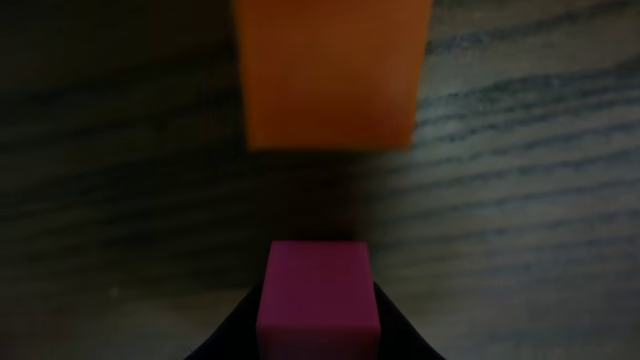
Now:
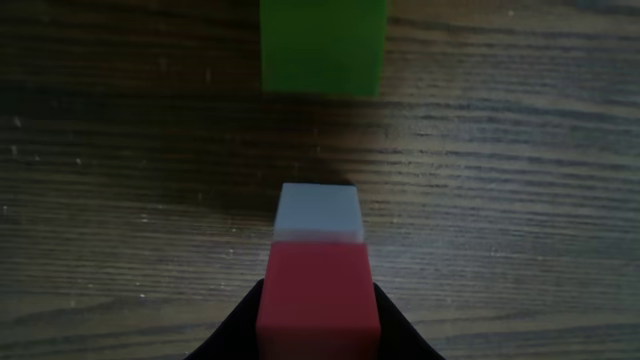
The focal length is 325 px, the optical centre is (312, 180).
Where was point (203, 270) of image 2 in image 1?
out of view
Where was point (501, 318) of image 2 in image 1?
out of view
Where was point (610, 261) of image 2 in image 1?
out of view
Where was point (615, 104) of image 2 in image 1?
out of view
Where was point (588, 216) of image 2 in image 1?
out of view
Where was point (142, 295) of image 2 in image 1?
out of view
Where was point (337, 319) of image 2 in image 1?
on the gripper
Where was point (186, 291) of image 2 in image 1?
out of view
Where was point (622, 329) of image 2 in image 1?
out of view
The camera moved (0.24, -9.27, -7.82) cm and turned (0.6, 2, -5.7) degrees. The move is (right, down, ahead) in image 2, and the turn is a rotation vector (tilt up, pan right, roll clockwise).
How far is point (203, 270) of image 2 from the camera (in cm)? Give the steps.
In image 1: out of view, so can't triangulate
Depth by eye ~ 13.3 cm
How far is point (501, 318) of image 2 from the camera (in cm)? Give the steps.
In image 1: out of view, so can't triangulate
Depth by eye ~ 14.5 cm
